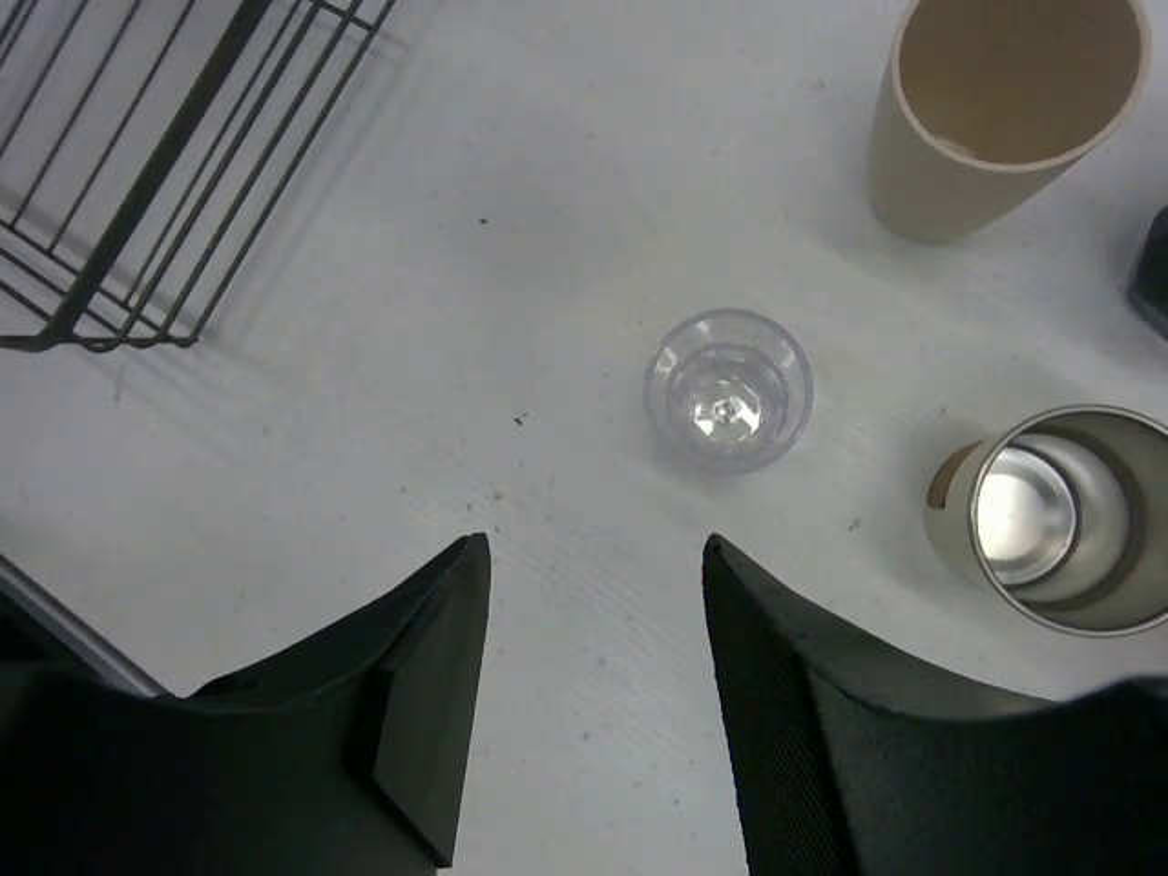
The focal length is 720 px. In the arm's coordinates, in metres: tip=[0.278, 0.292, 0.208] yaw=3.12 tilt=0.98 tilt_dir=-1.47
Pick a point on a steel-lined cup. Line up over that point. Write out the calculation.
Steel-lined cup: pixel (1050, 521)
Going straight down, the gripper lands at: (670, 524)
Error right in the image ≈ 0.168 m
Error up in the image ≈ 0.002 m
Image right, in the arm's axes = (cos(yaw), sin(yaw)) = (cos(3.12), sin(3.12)) = (-1.000, 0.022)
Image up, in the arm's axes = (-sin(yaw), cos(yaw)) = (-0.022, -1.000)
Move = error right * image right + error up * image up = 0.168 * (-1.000, 0.022) + 0.002 * (-0.022, -1.000) = (-0.168, 0.002) m
New position = tip + move = (0.278, 0.292) + (-0.168, 0.002) = (0.110, 0.294) m
Distance to move = sqrt((-0.168)^2 + 0.002^2) = 0.168 m
Lined up before moving (within 0.02 m)? 0.168 >= 0.02, so no
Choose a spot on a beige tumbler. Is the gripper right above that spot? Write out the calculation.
Beige tumbler: pixel (1004, 110)
Going straight down, the gripper lands at: (670, 524)
Error right in the image ≈ 0.140 m
Error up in the image ≈ 0.167 m
Image right, in the arm's axes = (cos(yaw), sin(yaw)) = (cos(3.12), sin(3.12)) = (-1.000, 0.022)
Image up, in the arm's axes = (-sin(yaw), cos(yaw)) = (-0.022, -1.000)
Move = error right * image right + error up * image up = 0.140 * (-1.000, 0.022) + 0.167 * (-0.022, -1.000) = (-0.144, -0.164) m
New position = tip + move = (0.278, 0.292) + (-0.144, -0.164) = (0.134, 0.128) m
Distance to move = sqrt((-0.144)^2 + (-0.164)^2) = 0.218 m
Lined up (within 0.02 m)? 0.218 >= 0.02, so no
